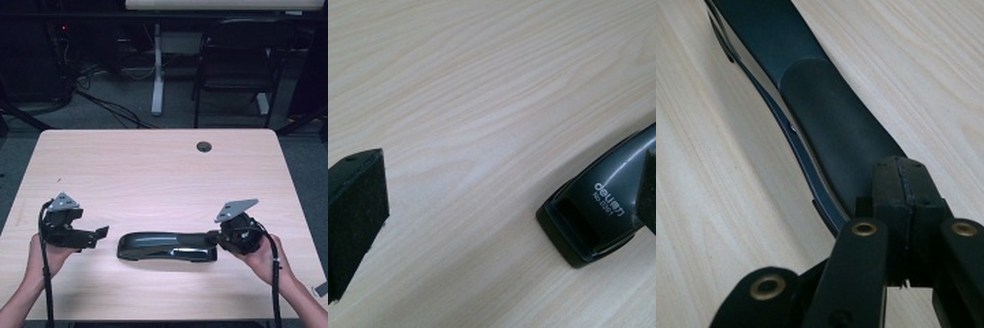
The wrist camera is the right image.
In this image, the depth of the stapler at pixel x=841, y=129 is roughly 0.106 meters.
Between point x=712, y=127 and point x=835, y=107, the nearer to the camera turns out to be point x=835, y=107.
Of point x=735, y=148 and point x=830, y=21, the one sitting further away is point x=830, y=21.
